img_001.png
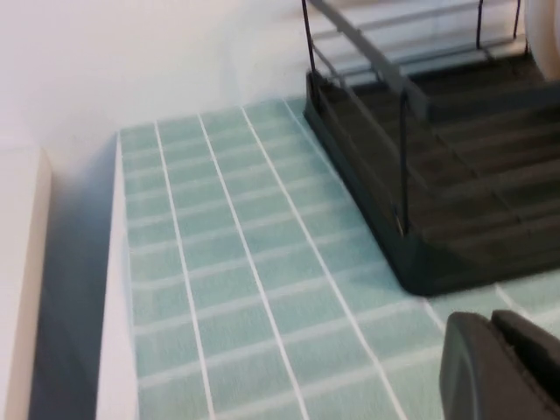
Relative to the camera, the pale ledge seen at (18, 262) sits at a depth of 0.464 m.
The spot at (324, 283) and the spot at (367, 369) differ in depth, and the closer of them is the spot at (367, 369).
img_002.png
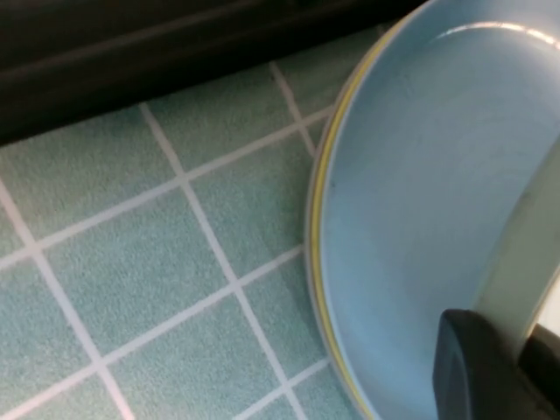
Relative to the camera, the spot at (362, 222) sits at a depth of 0.218 m.
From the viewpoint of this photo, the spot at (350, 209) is 0.215 m away.
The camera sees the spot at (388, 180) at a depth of 0.224 m.
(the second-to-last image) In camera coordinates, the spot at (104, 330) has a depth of 0.376 m.
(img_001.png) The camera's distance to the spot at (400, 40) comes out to 0.628 m.
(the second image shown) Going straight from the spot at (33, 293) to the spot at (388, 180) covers 0.142 m.
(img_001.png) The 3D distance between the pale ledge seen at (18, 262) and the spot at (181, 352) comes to 0.203 m.
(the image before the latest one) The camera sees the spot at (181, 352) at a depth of 0.353 m.
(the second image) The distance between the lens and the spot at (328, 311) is 0.194 m.
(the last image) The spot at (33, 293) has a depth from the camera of 0.180 m.
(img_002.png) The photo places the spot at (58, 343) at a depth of 0.181 m.
